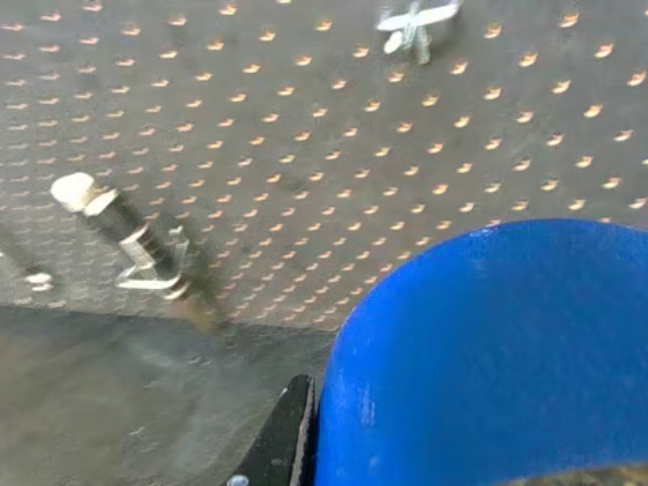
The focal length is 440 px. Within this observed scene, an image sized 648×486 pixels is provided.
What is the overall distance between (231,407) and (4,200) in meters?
0.232

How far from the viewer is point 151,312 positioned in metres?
0.414

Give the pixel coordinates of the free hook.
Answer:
[415, 18]

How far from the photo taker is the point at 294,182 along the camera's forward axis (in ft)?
0.836

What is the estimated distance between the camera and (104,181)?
11.53 inches

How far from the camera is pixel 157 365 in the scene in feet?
1.306

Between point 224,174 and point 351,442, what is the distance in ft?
0.728

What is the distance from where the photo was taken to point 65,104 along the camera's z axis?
0.827 ft

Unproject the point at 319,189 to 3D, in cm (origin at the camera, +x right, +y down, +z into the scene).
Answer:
(-0.3, -3.1, 25.5)

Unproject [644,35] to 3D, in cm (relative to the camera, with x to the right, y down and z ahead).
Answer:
(11.4, -7.4, 15.5)

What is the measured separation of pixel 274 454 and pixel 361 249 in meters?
0.222

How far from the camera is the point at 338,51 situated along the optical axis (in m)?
0.190

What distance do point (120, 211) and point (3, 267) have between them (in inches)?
9.61

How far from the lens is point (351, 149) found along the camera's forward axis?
8.93 inches

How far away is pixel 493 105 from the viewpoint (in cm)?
18.8

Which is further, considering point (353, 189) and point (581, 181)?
point (353, 189)

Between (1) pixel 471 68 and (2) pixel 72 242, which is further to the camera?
(2) pixel 72 242

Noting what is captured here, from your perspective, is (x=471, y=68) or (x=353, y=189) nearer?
(x=471, y=68)
